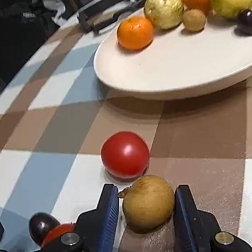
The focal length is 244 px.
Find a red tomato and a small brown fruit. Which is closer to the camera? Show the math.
Red tomato: pixel (125, 155), depth ≈ 14.6 cm
Small brown fruit: pixel (148, 203), depth ≈ 11.6 cm
Depths: 11.6 < 14.6
Closer: small brown fruit
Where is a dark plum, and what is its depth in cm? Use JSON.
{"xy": [43, 226], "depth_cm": 13.8}
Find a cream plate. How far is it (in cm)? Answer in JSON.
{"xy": [174, 74], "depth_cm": 21.3}
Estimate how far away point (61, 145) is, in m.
0.216
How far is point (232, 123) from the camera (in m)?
0.158
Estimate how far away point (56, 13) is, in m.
0.904
